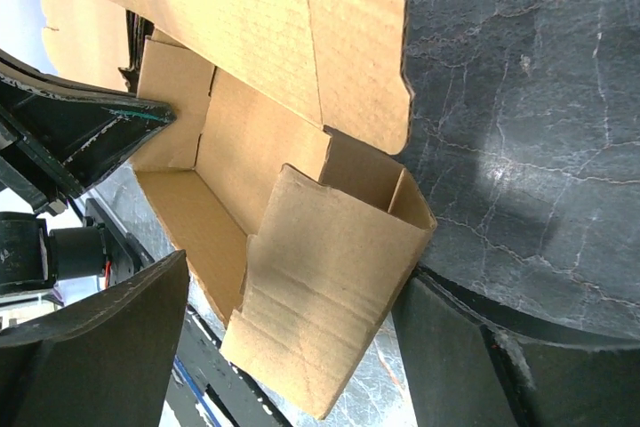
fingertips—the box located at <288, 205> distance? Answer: Roughly 3.3 centimeters.
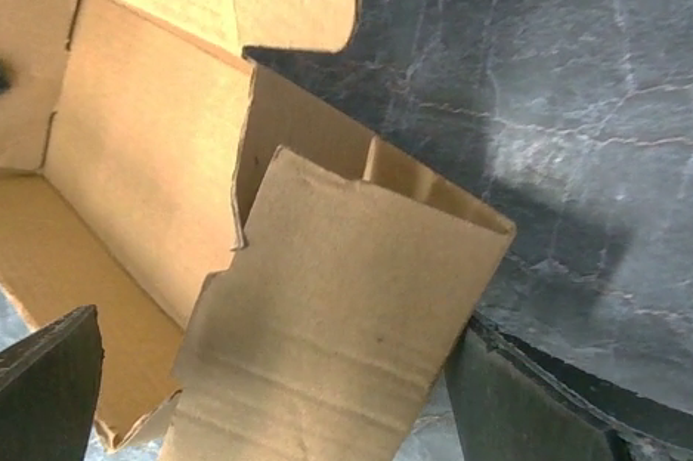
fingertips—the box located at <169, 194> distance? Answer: Roughly 9.2 centimeters.
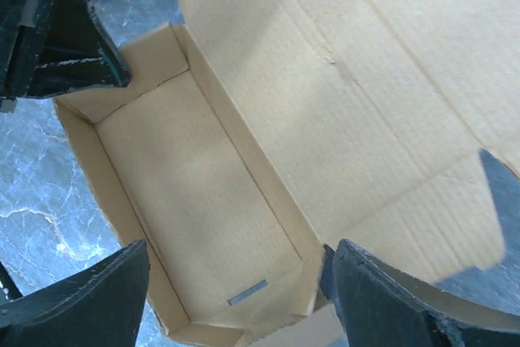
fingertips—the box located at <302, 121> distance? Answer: Roughly 9.4 centimeters.
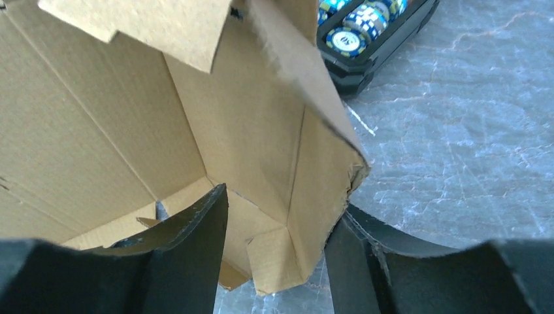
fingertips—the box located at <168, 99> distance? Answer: Roughly 9.4 centimeters.
